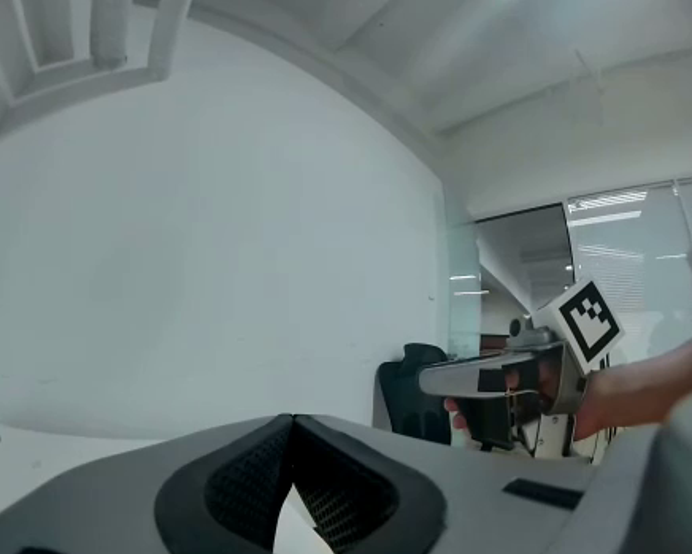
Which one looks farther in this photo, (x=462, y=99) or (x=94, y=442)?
(x=462, y=99)

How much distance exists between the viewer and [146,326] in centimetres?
52.1

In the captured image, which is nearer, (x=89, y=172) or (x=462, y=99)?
(x=89, y=172)

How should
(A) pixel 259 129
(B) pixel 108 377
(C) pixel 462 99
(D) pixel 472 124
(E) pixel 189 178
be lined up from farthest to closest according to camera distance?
(D) pixel 472 124
(C) pixel 462 99
(A) pixel 259 129
(E) pixel 189 178
(B) pixel 108 377

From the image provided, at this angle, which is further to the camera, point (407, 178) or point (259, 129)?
point (407, 178)

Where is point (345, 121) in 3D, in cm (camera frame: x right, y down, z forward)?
(2.6, -89.5, 127.8)

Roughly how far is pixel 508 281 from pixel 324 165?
4557 millimetres

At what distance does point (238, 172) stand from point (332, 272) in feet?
1.829

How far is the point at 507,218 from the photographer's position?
88.90 inches

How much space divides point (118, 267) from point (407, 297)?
4.599 ft

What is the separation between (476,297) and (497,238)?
5.409 feet

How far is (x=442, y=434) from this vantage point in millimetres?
1189

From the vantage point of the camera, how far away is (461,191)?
8.278ft

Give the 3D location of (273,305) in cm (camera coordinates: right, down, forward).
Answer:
(-25.8, 10.3, 82.9)

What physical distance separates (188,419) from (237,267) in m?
0.530

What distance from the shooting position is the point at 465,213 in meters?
2.308

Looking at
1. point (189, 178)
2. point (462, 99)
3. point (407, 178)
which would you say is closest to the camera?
point (189, 178)

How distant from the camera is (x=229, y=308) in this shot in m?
0.710

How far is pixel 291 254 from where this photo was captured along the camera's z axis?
90.8 centimetres

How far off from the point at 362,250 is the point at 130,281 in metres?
0.992

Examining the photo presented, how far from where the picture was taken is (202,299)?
65.1 centimetres

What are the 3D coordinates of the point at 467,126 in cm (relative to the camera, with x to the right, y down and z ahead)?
(143.8, -170.9, 248.6)

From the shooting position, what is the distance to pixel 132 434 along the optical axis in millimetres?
428
